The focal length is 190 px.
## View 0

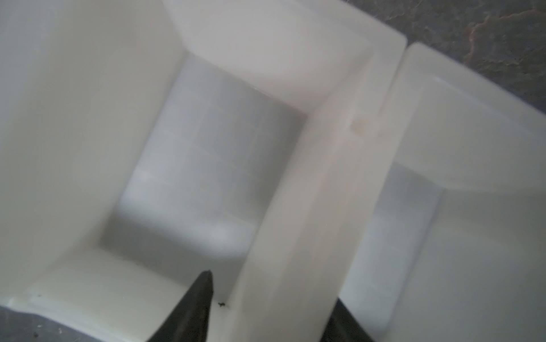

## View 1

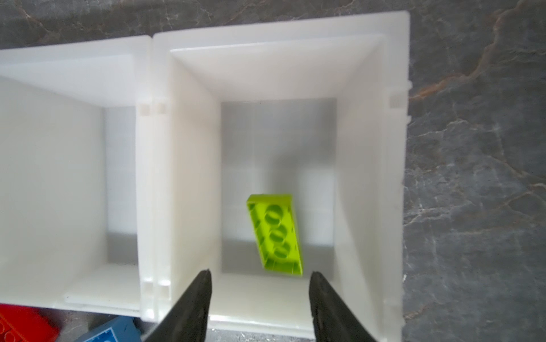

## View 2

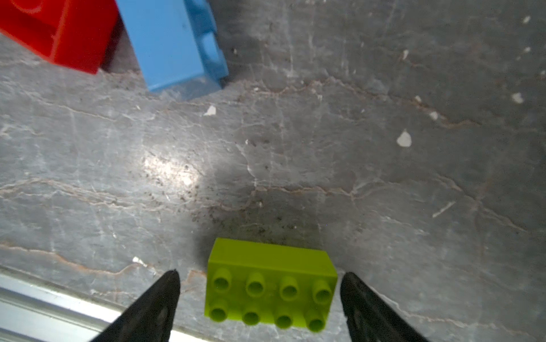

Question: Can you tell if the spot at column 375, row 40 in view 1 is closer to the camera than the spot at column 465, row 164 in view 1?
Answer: yes

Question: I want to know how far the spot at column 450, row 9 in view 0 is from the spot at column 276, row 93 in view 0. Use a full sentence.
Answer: Measured in 3D, the distance from the spot at column 450, row 9 in view 0 to the spot at column 276, row 93 in view 0 is 15.9 cm.

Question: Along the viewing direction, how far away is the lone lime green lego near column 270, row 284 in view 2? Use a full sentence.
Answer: Measured from the camera, the lone lime green lego near column 270, row 284 in view 2 is 9.1 cm away.

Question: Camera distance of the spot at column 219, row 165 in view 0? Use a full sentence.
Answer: In camera coordinates, the spot at column 219, row 165 in view 0 has a depth of 14.0 cm.

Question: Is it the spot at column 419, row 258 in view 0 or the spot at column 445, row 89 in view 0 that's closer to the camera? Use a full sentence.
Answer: Of the spot at column 419, row 258 in view 0 and the spot at column 445, row 89 in view 0, the shallower in depth is the spot at column 445, row 89 in view 0.

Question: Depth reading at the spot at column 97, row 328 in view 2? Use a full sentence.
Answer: Seen from the camera, the spot at column 97, row 328 in view 2 lies at a depth of 12.3 cm.

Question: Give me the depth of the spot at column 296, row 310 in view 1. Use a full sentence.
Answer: The z-distance from the camera to the spot at column 296, row 310 in view 1 is 13.3 cm.

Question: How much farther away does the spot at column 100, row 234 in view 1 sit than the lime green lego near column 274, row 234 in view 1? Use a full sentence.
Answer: From the viewpoint, the spot at column 100, row 234 in view 1 is farther than the lime green lego near column 274, row 234 in view 1 by approximately 5.0 cm.

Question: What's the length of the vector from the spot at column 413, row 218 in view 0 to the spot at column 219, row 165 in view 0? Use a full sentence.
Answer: The estimated distance from the spot at column 219, row 165 in view 0 to the spot at column 413, row 218 in view 0 is 15.5 cm.

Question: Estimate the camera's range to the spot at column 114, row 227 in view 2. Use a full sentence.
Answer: The z-distance from the camera to the spot at column 114, row 227 in view 2 is 10.6 cm.

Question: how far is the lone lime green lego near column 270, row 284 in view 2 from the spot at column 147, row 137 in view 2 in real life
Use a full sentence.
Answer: Measured point to point, the spot at column 147, row 137 in view 2 and the lone lime green lego near column 270, row 284 in view 2 are 9.0 cm apart.

